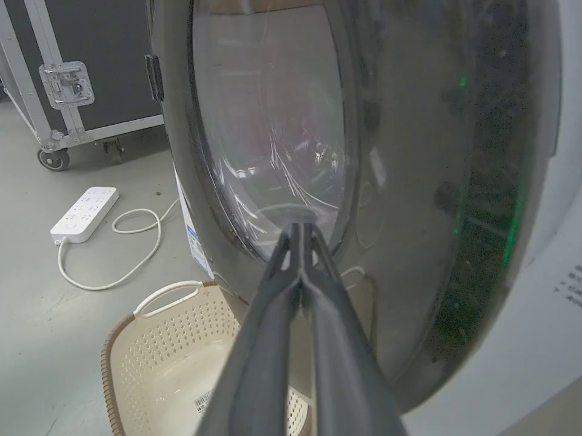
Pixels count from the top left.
**Camera-to-spot at pixel <528, 406> range?**
21.4 centimeters

**Can you see the wheeled black case?**
Yes

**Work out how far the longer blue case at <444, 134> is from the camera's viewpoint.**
This image doesn't seem to have a longer blue case in it.

